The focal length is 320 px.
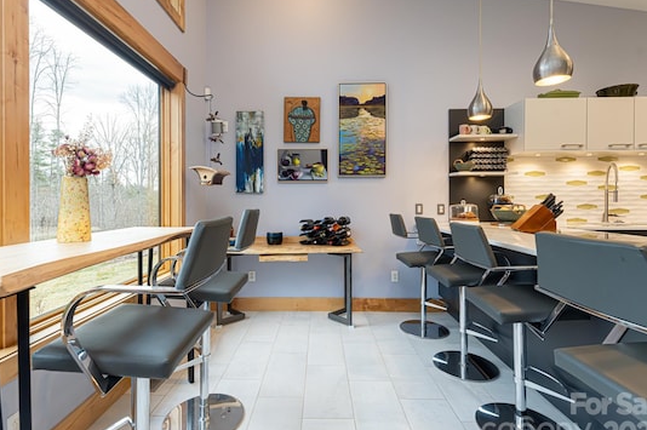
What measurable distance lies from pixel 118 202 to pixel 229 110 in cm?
174

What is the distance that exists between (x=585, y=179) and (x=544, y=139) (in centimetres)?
84

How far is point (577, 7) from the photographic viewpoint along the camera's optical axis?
358 cm

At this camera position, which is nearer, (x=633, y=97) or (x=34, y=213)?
(x=34, y=213)

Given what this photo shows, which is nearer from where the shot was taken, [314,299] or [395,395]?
[395,395]

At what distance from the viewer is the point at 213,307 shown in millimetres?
3103

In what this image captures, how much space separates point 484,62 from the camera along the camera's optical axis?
354 centimetres

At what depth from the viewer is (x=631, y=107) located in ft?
10.6

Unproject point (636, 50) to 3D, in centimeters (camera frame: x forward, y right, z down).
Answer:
(359, 335, -178)

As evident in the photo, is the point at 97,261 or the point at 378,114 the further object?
the point at 378,114

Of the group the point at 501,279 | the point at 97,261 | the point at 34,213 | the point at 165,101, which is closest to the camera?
the point at 97,261

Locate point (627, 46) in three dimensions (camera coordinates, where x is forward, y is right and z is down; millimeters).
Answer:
(3584, 3246, -1817)

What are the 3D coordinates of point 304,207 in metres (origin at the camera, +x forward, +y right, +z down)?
(3.53, -0.22, -0.09)

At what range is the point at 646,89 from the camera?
3.59 metres

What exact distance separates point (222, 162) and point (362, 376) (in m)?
2.47

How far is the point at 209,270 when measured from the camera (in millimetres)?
1191

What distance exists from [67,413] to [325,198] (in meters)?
2.62

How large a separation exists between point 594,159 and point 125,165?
454 centimetres

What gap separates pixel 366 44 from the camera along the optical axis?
11.5 ft

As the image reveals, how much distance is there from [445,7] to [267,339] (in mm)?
3846

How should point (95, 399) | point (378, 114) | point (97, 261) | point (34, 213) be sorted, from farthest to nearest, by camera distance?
point (378, 114) > point (95, 399) > point (34, 213) > point (97, 261)

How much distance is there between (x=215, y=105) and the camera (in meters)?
3.45

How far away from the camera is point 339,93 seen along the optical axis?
136 inches
